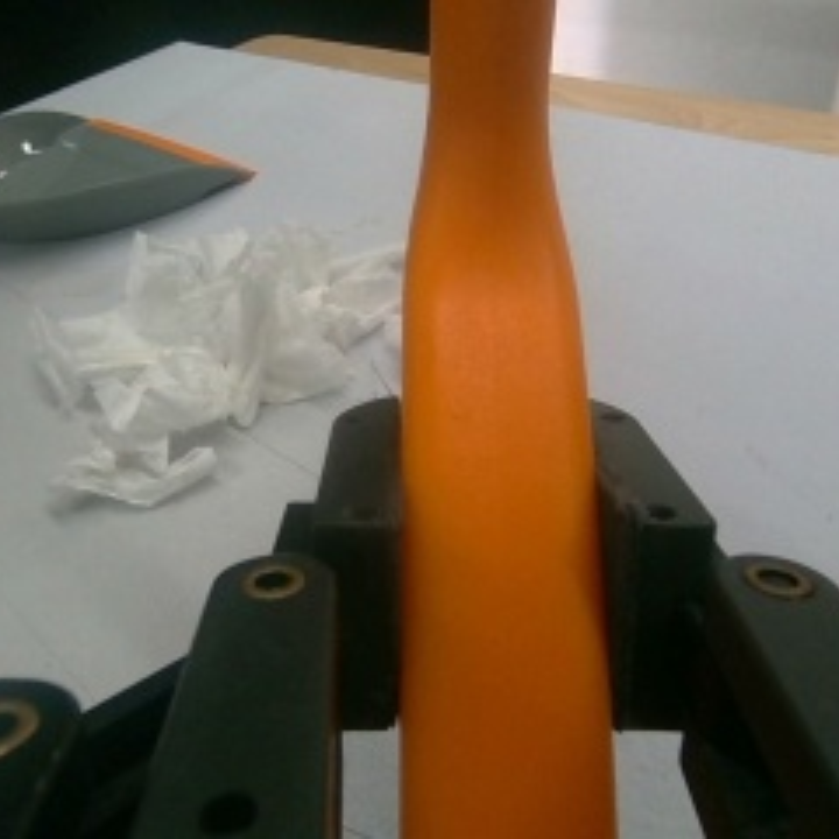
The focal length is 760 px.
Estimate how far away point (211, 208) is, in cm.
41.2
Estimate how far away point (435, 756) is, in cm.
7.5
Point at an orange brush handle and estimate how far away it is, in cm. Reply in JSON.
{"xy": [508, 742], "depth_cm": 7.4}
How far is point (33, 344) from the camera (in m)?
0.332
